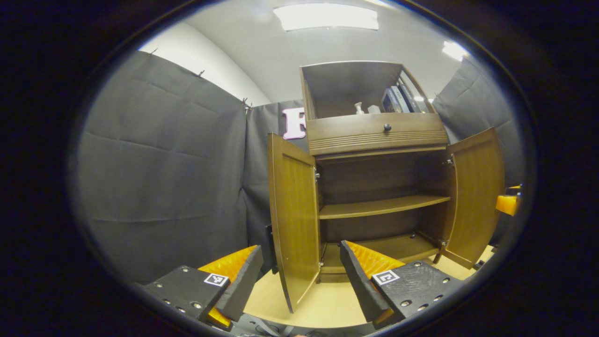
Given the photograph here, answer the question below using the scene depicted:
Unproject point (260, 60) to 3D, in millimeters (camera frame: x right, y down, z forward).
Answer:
(-710, -2359, 2006)

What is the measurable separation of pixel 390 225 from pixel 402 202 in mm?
300

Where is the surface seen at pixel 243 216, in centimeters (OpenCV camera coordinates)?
(-43.2, 40.2, 105.7)

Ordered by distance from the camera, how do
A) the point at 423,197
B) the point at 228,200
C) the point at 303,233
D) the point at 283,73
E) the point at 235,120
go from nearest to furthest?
the point at 303,233 < the point at 423,197 < the point at 228,200 < the point at 235,120 < the point at 283,73

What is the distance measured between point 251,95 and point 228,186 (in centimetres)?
218.6

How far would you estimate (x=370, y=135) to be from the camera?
490mm

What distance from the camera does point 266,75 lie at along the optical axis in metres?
2.393

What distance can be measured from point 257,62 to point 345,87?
2352 millimetres

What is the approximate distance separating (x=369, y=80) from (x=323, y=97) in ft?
1.212

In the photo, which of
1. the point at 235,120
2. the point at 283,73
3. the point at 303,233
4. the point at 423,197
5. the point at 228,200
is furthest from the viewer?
the point at 283,73

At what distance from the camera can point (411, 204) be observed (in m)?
0.449

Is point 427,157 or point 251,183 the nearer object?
point 427,157

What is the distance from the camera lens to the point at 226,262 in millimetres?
94

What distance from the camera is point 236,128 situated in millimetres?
1244

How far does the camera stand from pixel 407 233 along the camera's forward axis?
2.221 feet

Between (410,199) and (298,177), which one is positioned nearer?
(298,177)

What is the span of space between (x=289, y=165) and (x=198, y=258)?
2.907ft

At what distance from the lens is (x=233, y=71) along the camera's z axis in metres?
1.882

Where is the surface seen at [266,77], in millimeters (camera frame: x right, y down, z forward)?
(-650, -2183, 2457)

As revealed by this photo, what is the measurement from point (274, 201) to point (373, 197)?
0.679m

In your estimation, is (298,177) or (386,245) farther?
(386,245)

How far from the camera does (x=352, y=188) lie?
77.1 centimetres

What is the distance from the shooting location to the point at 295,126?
124.8cm
